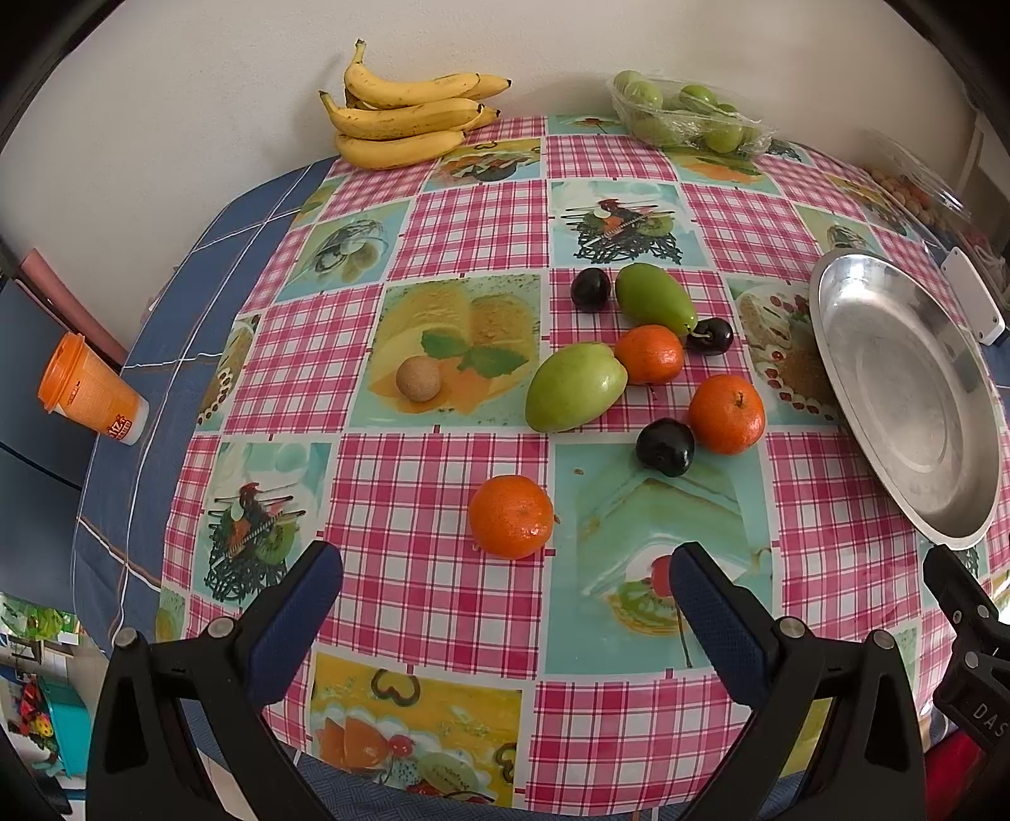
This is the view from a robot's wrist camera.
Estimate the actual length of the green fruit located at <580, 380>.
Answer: about 5.1 centimeters
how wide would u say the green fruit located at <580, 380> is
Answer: about 3.5 centimeters
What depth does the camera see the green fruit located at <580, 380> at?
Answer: about 17.2 centimeters
